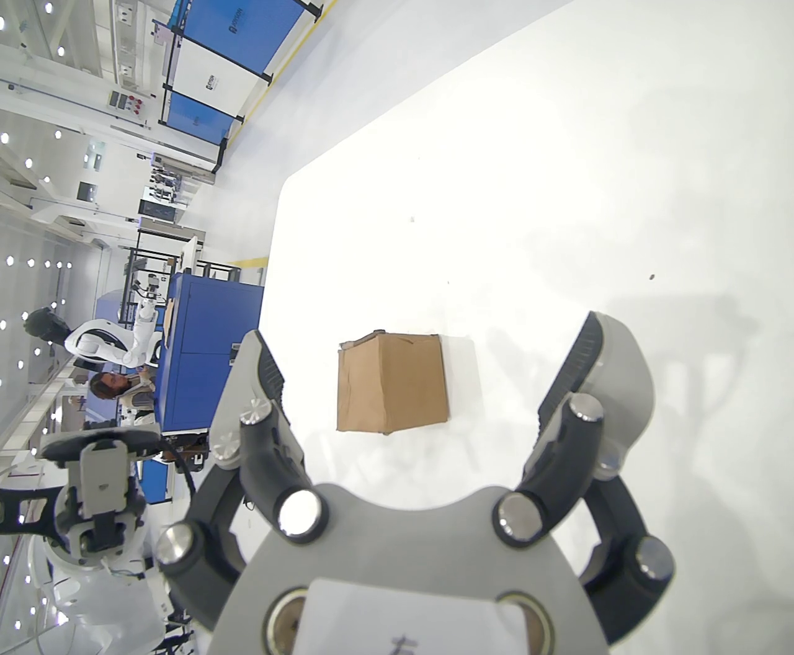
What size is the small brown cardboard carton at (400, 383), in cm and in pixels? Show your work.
True size: about 10.7 cm
Opposite edges: (338, 382), (445, 384)
Apparent size = sqrt((445 - 338)^2 + (384 - 382)^2) = 107 px
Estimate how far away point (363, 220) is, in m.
0.448
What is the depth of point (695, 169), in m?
0.178
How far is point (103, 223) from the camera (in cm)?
476.8
